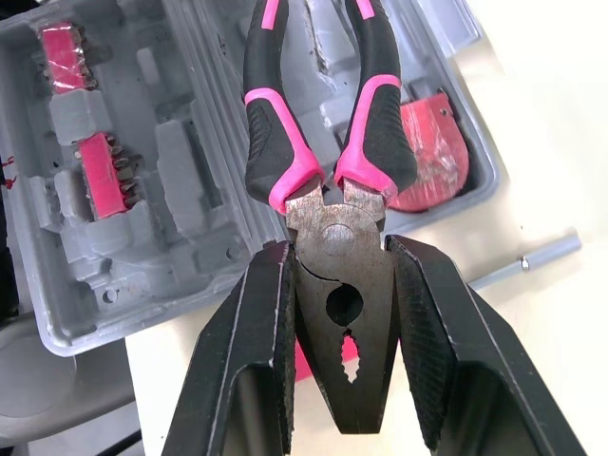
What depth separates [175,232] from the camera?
203mm

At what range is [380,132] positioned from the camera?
100mm

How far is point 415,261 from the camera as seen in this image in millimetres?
74

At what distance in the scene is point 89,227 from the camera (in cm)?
19.8

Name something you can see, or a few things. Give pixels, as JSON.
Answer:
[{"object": "short metal rod", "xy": [531, 259]}]

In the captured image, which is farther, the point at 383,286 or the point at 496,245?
the point at 496,245

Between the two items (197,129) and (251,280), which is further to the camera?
(197,129)

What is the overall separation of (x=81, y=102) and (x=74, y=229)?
0.072 metres

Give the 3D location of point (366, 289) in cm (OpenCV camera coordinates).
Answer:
(1.4, 1.4, 8.4)

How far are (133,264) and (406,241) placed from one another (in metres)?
0.164

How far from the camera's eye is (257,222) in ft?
0.633

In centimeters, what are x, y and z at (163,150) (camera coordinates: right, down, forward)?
(-7.9, -4.4, 20.8)

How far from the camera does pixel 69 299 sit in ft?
0.628

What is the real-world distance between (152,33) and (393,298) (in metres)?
0.225

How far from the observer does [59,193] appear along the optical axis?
20.4 centimetres

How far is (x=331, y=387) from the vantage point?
0.081 metres

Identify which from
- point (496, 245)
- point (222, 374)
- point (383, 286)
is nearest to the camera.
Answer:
point (222, 374)

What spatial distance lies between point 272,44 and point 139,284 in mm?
145
